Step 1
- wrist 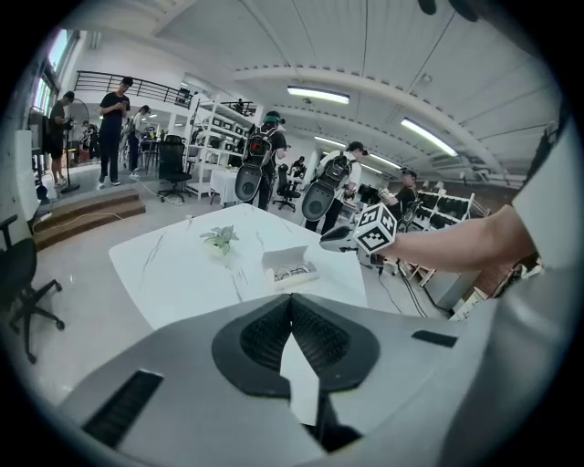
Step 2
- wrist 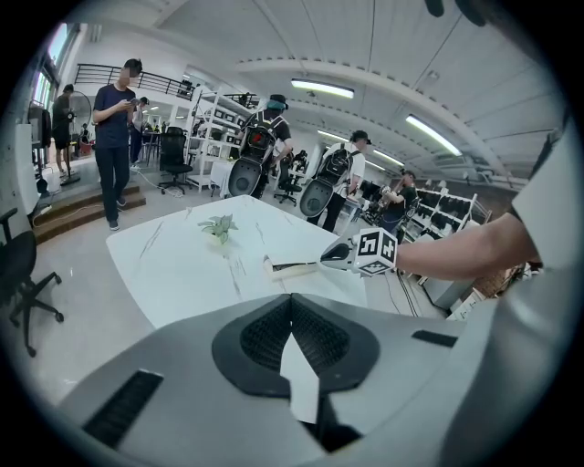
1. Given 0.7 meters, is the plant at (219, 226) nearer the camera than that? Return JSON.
{"result": true}
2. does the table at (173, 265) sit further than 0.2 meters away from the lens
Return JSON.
{"result": true}
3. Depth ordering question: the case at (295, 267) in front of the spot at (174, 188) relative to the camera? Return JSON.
{"result": true}
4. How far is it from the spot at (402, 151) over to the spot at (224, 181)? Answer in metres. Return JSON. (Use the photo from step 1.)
{"result_m": 5.12}
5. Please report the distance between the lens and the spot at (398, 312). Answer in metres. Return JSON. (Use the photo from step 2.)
{"result_m": 1.32}
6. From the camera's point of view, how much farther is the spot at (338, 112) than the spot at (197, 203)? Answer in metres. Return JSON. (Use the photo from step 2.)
{"result_m": 1.20}
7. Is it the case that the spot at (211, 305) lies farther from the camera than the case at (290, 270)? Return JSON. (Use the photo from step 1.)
{"result": false}
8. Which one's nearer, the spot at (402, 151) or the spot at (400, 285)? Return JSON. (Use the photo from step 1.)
{"result": "spot at (400, 285)"}
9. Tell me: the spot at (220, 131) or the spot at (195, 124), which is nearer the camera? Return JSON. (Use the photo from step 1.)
{"result": "spot at (195, 124)"}
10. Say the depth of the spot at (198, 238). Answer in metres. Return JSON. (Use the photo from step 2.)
{"result_m": 0.36}
